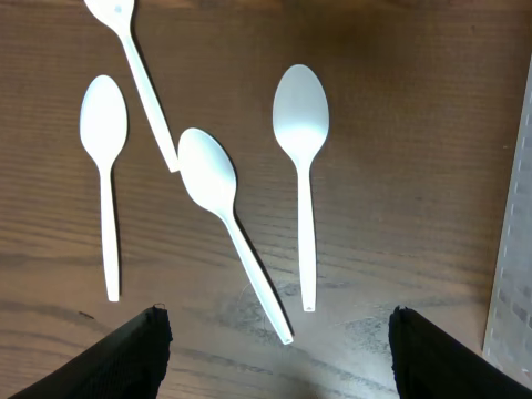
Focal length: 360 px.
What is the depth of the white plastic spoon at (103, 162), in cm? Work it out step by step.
True size ≈ 14.3 cm
Opposite edges: (103, 75), (103, 266)
Size in pixels = 266 - 75 = 191 px
Distance from the camera = focal length × true size / size in pixels = 360 × 14.3 / 191 = 27.0 cm
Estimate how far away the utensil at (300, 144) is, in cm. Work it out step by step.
True size ≈ 15.1 cm
Opposite edges: (300, 65), (300, 285)
Size in pixels = 285 - 65 = 220 px
Distance from the camera = focal length × true size / size in pixels = 360 × 15.1 / 220 = 24.7 cm
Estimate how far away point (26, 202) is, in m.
0.280
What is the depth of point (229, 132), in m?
0.251
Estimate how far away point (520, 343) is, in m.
0.187
